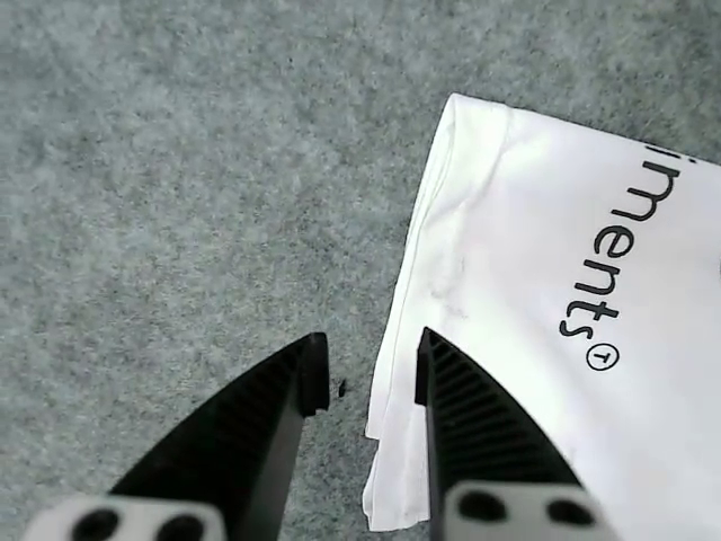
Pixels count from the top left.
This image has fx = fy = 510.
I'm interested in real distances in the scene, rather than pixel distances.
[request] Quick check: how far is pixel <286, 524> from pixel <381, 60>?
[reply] 0.185 metres
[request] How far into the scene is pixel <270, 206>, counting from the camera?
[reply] 0.176 metres
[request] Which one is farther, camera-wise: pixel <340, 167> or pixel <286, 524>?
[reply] pixel <286, 524>
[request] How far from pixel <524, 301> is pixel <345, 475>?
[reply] 0.099 metres
